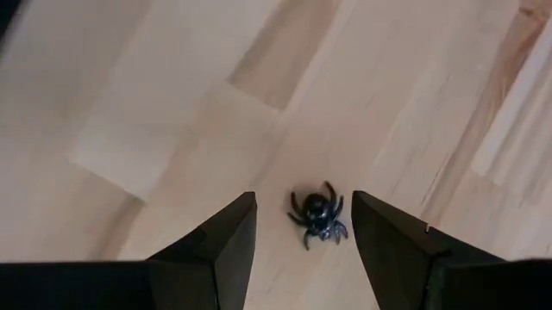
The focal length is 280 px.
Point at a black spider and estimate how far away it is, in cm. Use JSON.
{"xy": [316, 212], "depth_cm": 13.4}
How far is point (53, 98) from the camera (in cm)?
13.3
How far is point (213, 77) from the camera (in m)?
0.135
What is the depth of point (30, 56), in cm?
13.3
